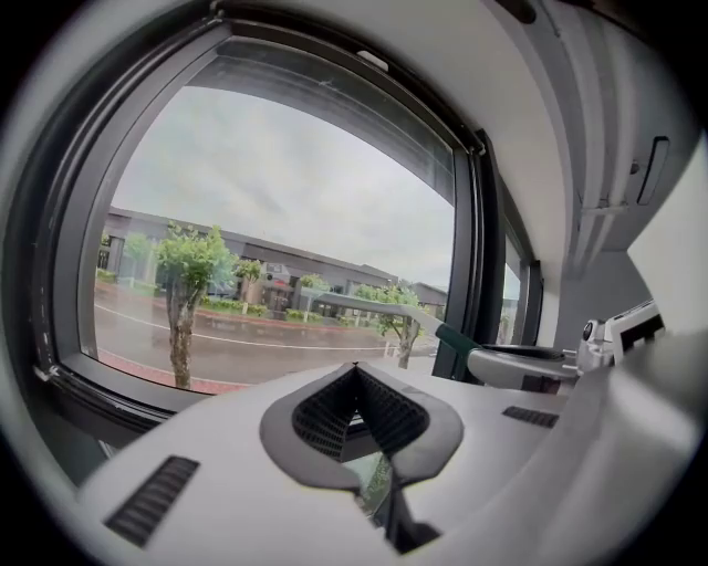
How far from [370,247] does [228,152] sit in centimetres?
32.3

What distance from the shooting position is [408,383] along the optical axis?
2.96 inches

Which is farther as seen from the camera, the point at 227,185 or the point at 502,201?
the point at 502,201

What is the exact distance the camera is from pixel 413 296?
0.39 meters

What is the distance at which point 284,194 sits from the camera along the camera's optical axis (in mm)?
260

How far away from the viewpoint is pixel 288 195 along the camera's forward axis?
0.859 ft

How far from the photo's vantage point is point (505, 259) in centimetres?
37.5

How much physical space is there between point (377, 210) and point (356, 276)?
0.497 ft

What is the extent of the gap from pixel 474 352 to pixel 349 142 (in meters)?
0.43

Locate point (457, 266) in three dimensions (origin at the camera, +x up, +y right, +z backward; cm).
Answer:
(4.0, 28.1, -41.4)

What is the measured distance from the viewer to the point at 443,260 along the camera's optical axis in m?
0.43

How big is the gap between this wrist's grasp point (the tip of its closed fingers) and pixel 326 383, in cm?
3.9

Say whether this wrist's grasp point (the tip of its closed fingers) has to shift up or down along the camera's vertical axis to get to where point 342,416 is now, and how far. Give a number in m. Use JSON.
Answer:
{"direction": "down", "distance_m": 0.028}

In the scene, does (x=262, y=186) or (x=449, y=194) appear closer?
(x=262, y=186)

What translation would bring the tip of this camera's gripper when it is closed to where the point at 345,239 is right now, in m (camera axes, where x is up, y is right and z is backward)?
(0.135, -0.025, -0.205)

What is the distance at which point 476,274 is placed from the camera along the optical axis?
365 millimetres

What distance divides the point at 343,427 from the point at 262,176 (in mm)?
348

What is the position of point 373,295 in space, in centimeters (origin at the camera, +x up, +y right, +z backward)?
(-2.9, 3.9, -34.5)

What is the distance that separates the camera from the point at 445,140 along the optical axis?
42.2 cm

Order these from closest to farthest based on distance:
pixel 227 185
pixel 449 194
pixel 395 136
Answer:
pixel 227 185 → pixel 395 136 → pixel 449 194

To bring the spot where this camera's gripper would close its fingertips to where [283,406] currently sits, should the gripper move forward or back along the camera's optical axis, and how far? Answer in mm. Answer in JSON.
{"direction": "back", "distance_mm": 54}

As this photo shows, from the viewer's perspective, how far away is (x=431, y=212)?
1.333ft

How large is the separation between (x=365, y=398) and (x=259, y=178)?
33.5 centimetres

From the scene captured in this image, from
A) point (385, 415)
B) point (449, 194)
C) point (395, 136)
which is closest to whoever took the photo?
point (385, 415)

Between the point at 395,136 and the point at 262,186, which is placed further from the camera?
the point at 395,136

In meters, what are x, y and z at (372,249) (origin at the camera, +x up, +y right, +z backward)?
(0.067, 0.037, -0.340)

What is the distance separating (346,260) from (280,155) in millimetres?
235
